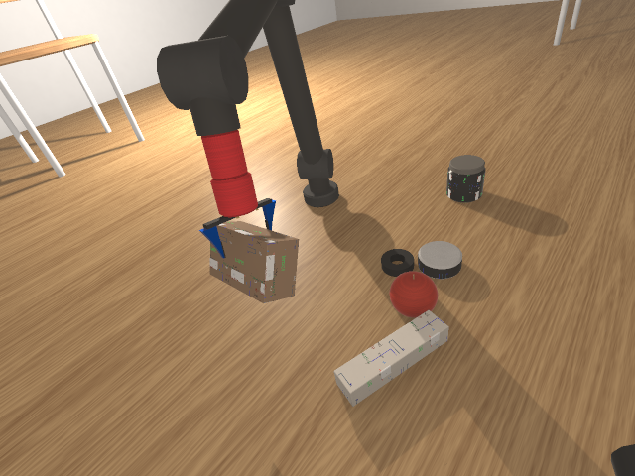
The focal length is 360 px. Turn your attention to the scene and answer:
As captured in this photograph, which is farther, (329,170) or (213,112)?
(329,170)

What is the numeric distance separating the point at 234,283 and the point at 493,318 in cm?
44.1

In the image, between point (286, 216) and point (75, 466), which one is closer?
point (75, 466)

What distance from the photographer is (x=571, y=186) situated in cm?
87.3

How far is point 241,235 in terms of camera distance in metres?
0.522

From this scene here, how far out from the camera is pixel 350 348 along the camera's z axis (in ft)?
2.004

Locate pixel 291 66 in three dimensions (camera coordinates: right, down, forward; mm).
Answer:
(-54, -349, 724)

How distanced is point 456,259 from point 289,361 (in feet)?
1.217

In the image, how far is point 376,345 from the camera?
56.2cm

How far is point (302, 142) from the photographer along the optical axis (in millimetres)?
871

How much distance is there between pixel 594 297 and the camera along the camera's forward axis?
611 millimetres

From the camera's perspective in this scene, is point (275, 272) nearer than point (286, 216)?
Yes

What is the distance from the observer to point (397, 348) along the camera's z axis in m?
0.552

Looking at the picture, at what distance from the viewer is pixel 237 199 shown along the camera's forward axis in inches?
19.31

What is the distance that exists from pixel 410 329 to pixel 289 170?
0.777 m

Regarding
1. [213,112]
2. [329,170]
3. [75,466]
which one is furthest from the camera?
[329,170]

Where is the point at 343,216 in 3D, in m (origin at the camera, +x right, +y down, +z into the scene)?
(0.069, -0.056, 0.932)

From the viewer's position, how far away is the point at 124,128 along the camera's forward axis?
1.966 m

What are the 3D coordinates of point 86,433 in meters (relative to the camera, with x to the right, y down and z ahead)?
(-0.368, 0.312, 0.566)

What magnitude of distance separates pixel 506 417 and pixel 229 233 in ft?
1.543

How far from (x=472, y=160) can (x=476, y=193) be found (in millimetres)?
83

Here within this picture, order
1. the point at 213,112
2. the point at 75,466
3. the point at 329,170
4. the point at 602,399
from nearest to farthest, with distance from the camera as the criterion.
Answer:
the point at 213,112 < the point at 602,399 < the point at 75,466 < the point at 329,170

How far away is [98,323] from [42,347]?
0.366 feet
